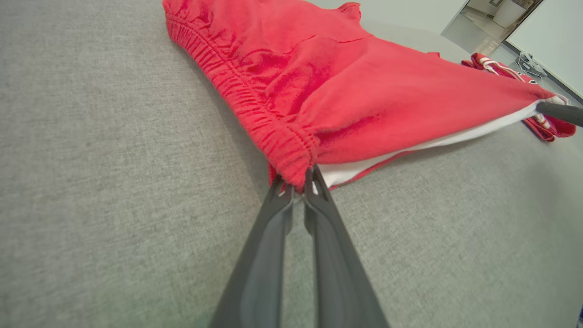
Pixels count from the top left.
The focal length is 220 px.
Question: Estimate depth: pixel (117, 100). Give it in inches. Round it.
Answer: About 5in.

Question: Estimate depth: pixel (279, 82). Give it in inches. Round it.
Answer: About 6in.

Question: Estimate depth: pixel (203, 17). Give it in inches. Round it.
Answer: About 7in.

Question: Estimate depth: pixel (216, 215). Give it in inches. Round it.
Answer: About 4in.

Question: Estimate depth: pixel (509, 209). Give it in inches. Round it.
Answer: About 7in.

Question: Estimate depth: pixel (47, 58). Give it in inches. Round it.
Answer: About 5in.

